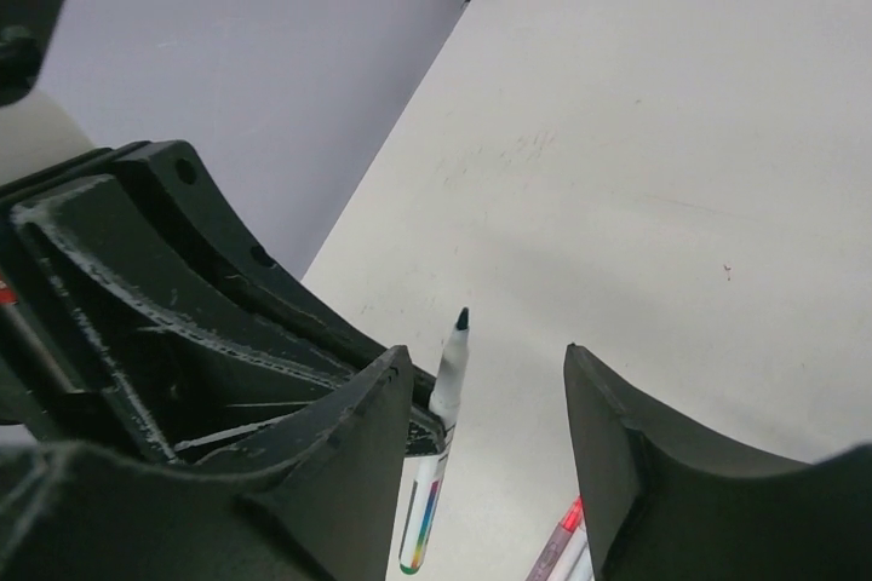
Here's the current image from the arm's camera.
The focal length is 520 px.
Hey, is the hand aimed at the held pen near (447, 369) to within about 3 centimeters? yes
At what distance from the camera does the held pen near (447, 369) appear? 16 centimeters
